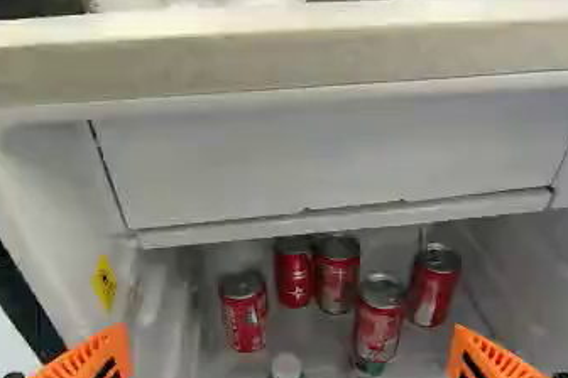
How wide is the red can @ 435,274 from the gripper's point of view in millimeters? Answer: Roughly 51 mm.
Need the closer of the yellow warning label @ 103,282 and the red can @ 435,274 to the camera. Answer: Pretty sure it's the yellow warning label.
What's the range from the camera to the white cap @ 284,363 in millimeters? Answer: 516 mm from the camera.
